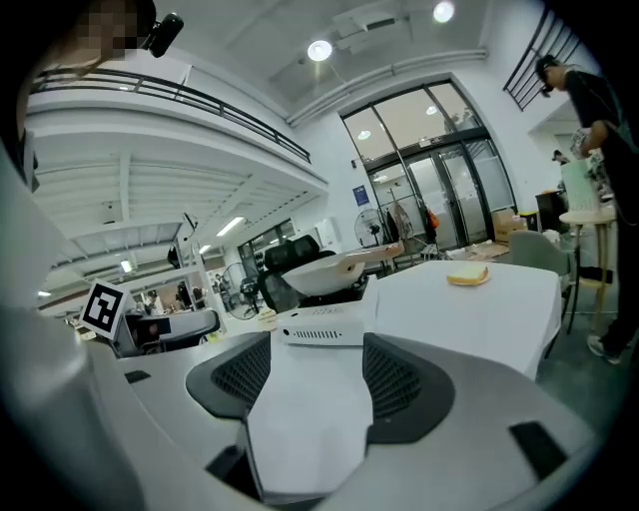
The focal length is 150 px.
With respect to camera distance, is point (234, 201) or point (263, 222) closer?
point (234, 201)

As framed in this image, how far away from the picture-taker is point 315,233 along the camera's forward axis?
12.434 ft

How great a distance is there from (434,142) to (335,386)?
467.9 centimetres

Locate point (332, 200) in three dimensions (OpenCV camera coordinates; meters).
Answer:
(0.441, -1.505, 3.691)

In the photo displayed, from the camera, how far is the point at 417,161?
2835 millimetres

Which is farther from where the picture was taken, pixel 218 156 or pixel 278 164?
pixel 278 164

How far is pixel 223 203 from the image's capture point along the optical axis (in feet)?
9.43

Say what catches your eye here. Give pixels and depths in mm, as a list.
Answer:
- stove [321, 324]: 348 mm
- pan [324, 272]: 391 mm

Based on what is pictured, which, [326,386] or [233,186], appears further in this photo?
[233,186]

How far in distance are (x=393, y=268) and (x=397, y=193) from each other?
5.913 feet

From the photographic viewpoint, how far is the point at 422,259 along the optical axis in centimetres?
308.9

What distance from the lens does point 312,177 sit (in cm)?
306.4

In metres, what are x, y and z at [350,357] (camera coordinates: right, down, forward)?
(0.077, 0.216, 0.293)

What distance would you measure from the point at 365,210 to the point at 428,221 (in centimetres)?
139.1

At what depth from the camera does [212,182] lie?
6.791 ft

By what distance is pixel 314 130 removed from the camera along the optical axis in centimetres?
355.5

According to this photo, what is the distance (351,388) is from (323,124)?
511.1 centimetres

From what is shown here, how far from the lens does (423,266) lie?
678 mm
